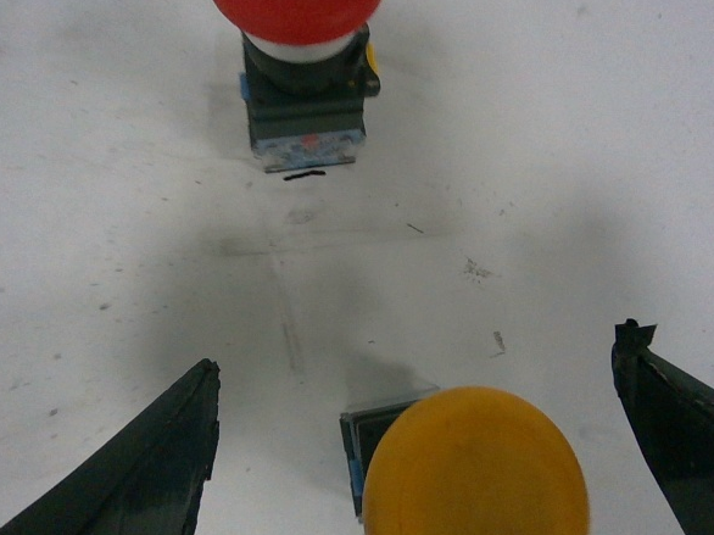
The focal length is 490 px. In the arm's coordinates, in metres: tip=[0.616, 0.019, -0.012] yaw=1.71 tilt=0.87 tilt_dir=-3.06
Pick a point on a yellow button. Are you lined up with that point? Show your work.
Yellow button: at (474, 467)
Where the gripper would land if it went straight down: (369, 382)
Offset right in the image ≈ 0.009 m
Offset up in the image ≈ -0.019 m
Image right, in the arm's axes = (cos(yaw), sin(yaw)) = (cos(1.71), sin(1.71)) = (-0.139, 0.990)
Image up, in the arm's axes = (-sin(yaw), cos(yaw)) = (-0.990, -0.139)
Move = offset right × image right + offset up × image up = 0.009 × (-0.139, 0.990) + (-0.019) × (-0.990, -0.139) = (0.018, 0.012) m
Goal = tip + move = (0.616, 0.019) + (0.018, 0.012) = (0.634, 0.031) m
Distance to move = √(0.018² + 0.012²) = 0.022 m
Lined up (within 0.02 m)? 0.022 ≥ 0.02, so no
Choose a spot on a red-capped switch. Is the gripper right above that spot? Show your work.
Red-capped switch: at (299, 39)
Where the gripper would land if it went straight down: (369, 382)
Offset right in the image ≈ -0.024 m
Offset up in the image ≈ 0.063 m
Image right, in the arm's axes = (cos(yaw), sin(yaw)) = (cos(1.71), sin(1.71)) = (-0.139, 0.990)
Image up, in the arm's axes = (-sin(yaw), cos(yaw)) = (-0.990, -0.139)
Move = offset right × image right + offset up × image up = -0.024 × (-0.139, 0.990) + 0.063 × (-0.990, -0.139) = (-0.059, -0.033) m
Goal = tip + move = (0.616, 0.019) + (-0.059, -0.033) = (0.557, -0.014) m
Distance to move = √((-0.059)² + (-0.033)²) = 0.068 m
Lined up (within 0.02 m)? 0.068 ≥ 0.02, so no
